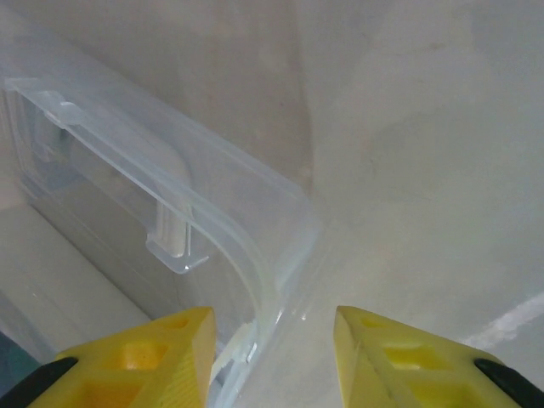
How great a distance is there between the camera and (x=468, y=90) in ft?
0.286

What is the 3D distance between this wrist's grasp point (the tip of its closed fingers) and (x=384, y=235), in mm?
50

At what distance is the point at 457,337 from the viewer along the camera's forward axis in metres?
0.116

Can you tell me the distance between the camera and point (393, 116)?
0.100 meters

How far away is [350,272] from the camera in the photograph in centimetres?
13.1

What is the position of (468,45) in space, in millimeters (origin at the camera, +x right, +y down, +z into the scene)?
(50, -40, 84)

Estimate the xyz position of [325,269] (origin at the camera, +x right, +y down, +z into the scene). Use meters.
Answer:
(0.023, 0.027, 0.137)

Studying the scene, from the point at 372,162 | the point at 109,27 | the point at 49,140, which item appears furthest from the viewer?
the point at 49,140

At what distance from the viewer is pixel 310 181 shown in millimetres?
125

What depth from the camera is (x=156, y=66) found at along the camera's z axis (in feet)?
0.475

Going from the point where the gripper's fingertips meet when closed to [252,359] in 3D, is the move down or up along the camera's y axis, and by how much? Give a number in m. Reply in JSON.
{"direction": "down", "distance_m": 0.056}

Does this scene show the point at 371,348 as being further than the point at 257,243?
No

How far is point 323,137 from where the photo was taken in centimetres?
11.5

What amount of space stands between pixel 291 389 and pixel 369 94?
6.27 inches

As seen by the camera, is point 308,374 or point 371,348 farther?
point 308,374

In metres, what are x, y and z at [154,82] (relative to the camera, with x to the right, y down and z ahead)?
(-0.052, -0.055, 0.150)

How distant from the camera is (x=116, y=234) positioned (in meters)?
0.226

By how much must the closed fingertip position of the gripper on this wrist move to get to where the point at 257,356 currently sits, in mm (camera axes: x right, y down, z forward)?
(-8, 53, 95)

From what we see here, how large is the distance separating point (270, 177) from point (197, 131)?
4.0 cm

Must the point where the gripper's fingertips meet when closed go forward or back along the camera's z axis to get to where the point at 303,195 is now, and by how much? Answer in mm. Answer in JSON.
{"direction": "forward", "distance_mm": 35}

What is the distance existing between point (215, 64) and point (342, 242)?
0.276 ft

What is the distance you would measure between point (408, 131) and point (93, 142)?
0.495 feet

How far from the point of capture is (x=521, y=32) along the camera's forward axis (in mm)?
78

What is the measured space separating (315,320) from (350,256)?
0.042 metres

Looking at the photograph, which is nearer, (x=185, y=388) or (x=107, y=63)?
(x=185, y=388)

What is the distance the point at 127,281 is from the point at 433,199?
8.65 inches

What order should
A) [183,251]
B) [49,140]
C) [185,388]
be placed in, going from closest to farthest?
1. [185,388]
2. [183,251]
3. [49,140]
